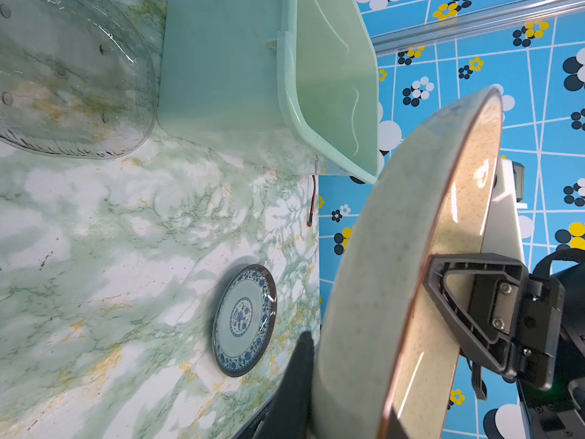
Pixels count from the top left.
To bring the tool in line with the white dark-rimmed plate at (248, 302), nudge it left.
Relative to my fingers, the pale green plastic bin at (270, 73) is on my left.
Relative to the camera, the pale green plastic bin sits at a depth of 247 mm.
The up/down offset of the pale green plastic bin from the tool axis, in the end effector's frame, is 65 mm up.
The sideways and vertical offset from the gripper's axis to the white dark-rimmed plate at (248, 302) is 132 mm left and 284 mm down.
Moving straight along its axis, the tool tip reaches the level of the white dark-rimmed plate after 279 mm.
